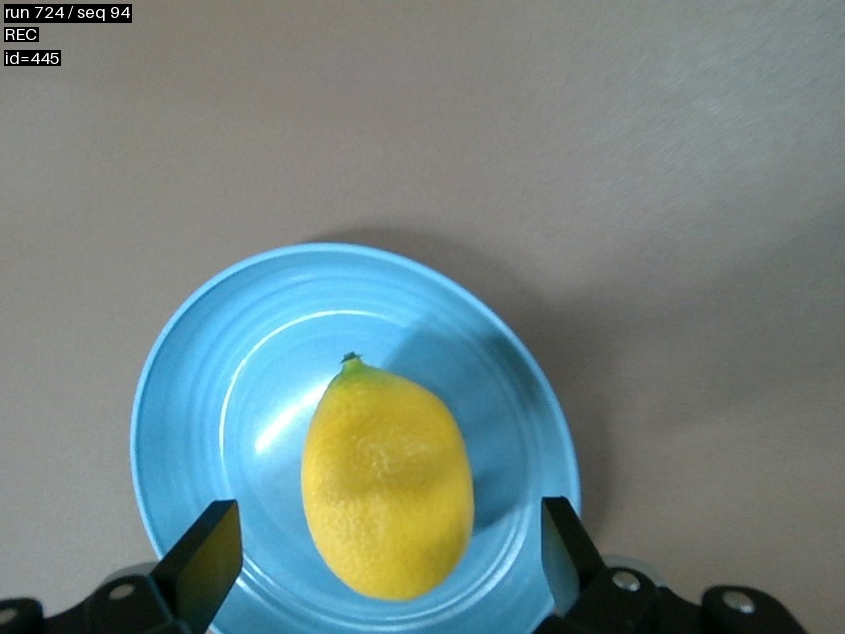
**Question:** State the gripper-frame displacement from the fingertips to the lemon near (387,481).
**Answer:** Left 1 mm, up 8 mm, forward 1 mm

